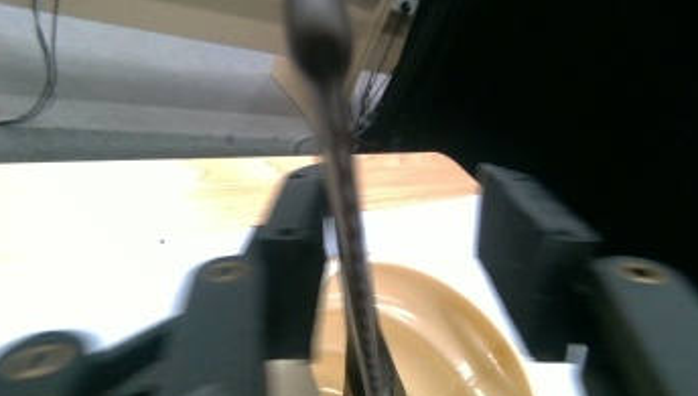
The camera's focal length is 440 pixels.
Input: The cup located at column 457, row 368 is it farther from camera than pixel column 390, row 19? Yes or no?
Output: no
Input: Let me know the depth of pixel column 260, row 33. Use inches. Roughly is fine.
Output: 59 inches
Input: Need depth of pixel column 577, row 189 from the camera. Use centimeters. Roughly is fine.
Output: 112 centimeters
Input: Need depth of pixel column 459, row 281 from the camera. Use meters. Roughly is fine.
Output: 0.34 meters
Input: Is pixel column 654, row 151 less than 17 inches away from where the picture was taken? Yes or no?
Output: no
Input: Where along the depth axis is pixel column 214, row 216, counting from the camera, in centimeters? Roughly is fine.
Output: 31 centimeters
